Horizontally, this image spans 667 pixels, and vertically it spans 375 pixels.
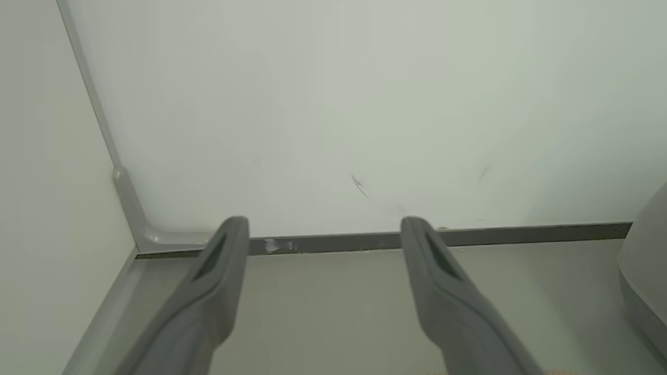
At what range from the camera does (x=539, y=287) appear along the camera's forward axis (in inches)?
32.18

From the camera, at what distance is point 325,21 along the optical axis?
704 millimetres

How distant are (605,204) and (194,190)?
3.164ft

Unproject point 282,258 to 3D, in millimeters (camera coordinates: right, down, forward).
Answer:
(-123, 173, 923)

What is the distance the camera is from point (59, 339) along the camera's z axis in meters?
0.580

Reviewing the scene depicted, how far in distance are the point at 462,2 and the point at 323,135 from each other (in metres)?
0.355

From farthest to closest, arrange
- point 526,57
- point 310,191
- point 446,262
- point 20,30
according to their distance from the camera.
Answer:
point 310,191
point 526,57
point 20,30
point 446,262

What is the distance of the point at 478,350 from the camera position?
67 mm

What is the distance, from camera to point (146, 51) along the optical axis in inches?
28.50

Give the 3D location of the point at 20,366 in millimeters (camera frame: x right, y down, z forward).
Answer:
(-429, 246, 499)

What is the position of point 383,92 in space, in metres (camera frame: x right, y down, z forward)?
(0.099, -0.188, 0.764)

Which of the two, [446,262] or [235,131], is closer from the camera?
[446,262]

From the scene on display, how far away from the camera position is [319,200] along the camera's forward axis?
880mm

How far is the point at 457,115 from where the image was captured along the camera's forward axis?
78.7cm

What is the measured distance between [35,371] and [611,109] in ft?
3.681

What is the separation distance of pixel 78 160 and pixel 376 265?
64.3 centimetres

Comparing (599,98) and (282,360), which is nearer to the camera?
(282,360)

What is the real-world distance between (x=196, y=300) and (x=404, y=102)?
0.744 metres

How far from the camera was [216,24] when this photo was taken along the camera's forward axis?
0.704 meters

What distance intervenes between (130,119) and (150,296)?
0.378 metres

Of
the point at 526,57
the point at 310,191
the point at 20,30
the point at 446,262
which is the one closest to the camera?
the point at 446,262

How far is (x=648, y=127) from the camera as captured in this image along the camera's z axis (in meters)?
0.802
